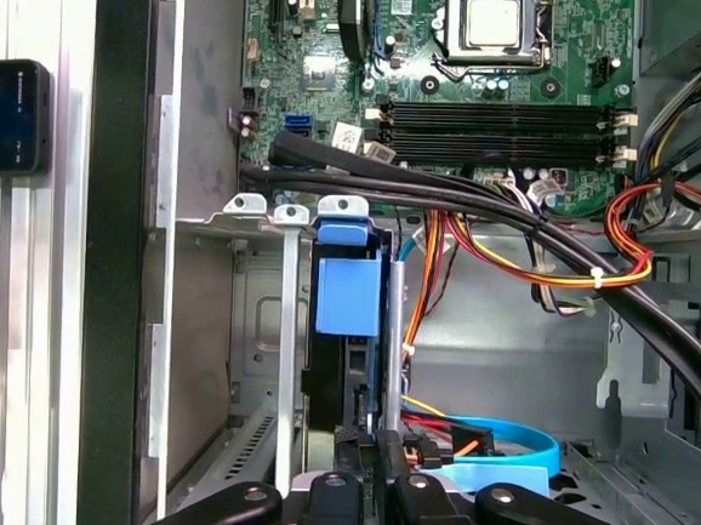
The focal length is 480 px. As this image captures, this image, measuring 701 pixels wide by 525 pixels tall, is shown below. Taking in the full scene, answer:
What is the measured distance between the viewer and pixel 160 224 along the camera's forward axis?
0.517 feet

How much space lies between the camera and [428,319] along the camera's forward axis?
0.32 metres

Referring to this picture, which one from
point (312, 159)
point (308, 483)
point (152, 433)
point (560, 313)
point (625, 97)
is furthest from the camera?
point (625, 97)

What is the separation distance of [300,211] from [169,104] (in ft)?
0.18

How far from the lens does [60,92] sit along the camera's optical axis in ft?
1.09

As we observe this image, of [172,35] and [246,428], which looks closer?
[172,35]

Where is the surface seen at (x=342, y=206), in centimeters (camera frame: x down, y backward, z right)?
(-1.9, -16.5, -0.3)

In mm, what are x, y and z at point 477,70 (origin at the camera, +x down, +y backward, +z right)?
(-121, -301, 80)

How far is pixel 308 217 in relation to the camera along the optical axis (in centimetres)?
16.4

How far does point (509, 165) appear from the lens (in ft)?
0.96

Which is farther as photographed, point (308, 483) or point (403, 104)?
point (403, 104)

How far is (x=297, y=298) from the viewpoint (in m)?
0.17

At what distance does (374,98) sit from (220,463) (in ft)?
0.75

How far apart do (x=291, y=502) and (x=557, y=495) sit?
0.662 ft

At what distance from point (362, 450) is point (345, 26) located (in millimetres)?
203

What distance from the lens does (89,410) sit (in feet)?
0.50

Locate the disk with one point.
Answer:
(348, 298)

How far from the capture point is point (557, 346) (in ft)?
1.04
